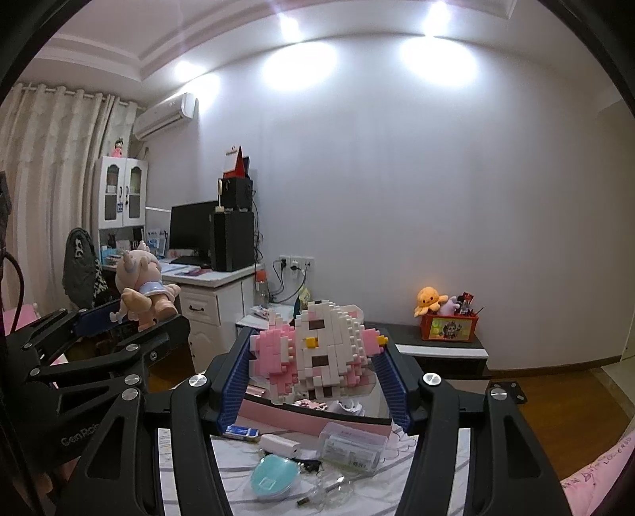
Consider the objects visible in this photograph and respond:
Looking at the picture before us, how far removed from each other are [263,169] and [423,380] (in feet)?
5.519

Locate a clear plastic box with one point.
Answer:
(353, 443)

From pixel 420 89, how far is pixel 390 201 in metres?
0.828

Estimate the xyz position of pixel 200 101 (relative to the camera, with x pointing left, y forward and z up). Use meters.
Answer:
(0.998, 1.617, 1.525)

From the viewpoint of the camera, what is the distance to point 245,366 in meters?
0.096

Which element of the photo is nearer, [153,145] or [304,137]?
[304,137]

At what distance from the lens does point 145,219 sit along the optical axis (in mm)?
2004

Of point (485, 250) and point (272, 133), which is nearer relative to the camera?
point (485, 250)

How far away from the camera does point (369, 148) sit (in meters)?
1.317

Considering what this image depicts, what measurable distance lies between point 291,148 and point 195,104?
1.160 m

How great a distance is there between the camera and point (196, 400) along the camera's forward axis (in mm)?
64

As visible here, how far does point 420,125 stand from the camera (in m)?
1.196

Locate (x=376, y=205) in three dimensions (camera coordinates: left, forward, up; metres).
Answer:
(-0.377, 1.367, 0.393)

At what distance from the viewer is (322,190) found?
144.7 centimetres

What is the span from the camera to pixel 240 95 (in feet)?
4.914

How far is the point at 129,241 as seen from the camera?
1.936 m

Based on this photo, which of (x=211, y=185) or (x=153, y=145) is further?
(x=153, y=145)

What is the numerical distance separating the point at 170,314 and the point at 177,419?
86 millimetres
